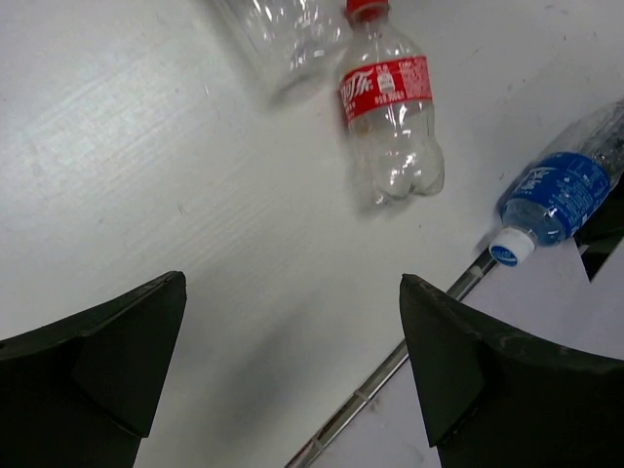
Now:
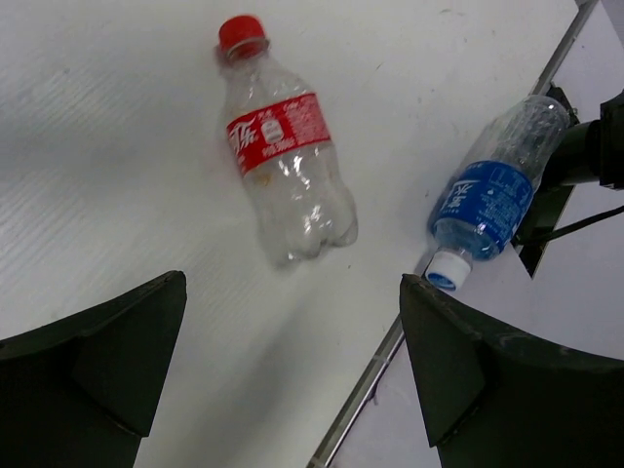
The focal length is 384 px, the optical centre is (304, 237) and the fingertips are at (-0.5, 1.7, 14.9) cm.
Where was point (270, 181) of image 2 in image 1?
[368, 133]
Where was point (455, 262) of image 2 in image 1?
[521, 239]
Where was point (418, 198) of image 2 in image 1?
[493, 178]
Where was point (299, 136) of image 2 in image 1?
[409, 90]
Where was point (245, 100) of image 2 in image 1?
[365, 55]
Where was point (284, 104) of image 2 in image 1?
[399, 62]
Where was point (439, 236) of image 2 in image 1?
[507, 215]
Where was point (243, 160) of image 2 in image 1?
[353, 106]
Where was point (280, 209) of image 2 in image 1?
[376, 155]
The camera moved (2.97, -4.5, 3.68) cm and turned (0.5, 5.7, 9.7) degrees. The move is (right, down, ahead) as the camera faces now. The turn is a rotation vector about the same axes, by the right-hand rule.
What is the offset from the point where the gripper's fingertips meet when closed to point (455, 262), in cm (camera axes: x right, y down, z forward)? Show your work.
Same point in image 1: (521, 239)
Lens distortion: small
Without the rotation = (521, 239) rotated by (-0.5, -5.7, -9.7) degrees = (471, 210)
Disparity in y = 210 - 262 = -52 px
Pixels from centre = 210 - 237 = -27 px
Depth = (focal length * move down - pixels from centre * move ahead) / disparity = (384 * (-4.5) - (-27) * 3.68) / (-52) = (-1728 - (-99.36)) / (-52) = -1628.64 / (-52) = 31.3 cm
Right of the camera = (x - centre x) * depth / focal length = (455 - 304) * 31.3 / 384 = 12.3 cm
Down from the camera = (y - centre y) * depth / focal length = (262 - 237) * 31.3 / 384 = 2.0 cm
From the fingertips = (right, down, depth) - fingertips = (12.3, 2.0, 31.3) - (-0.5, 1.7, 14.9) = (12.8, 0.3, 16.4) cm
Would closing now pinch that exact spot? no
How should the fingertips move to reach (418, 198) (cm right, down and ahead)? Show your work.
Same point in image 1: (493, 178)
Lens distortion: small
Without the rotation = (493, 178) rotated by (-0.5, -5.7, -9.7) degrees = (436, 157)
Disparity in y = 157 - 198 = -41 px
Pixels from centre = 157 - 237 = -80 px
Depth = (focal length * move down - pixels from centre * move ahead) / disparity = (384 * (-4.5) - (-80) * 3.68) / (-41) = (-1728 - (-294.4)) / (-41) = -1433.6 / (-41) = 35.0 cm
Right of the camera = (x - centre x) * depth / focal length = (418 - 304) * 35.0 / 384 = 10.4 cm
Down from the camera = (y - centre y) * depth / focal length = (198 - 237) * 35.0 / 384 = -3.6 cm
From the fingertips = (right, down, depth) - fingertips = (10.4, -3.6, 35.0) - (-0.5, 1.7, 14.9) = (10.9, -5.3, 20.1) cm
Would closing now pinch that exact spot? no
